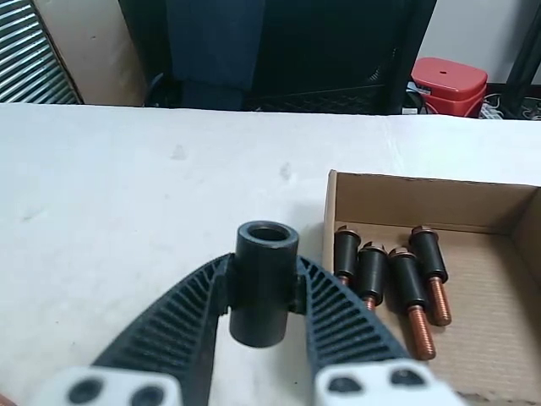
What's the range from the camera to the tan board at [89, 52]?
1.219 m.

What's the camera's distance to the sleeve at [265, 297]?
0.126 m.

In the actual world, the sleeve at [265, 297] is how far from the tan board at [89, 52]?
1.348 m.

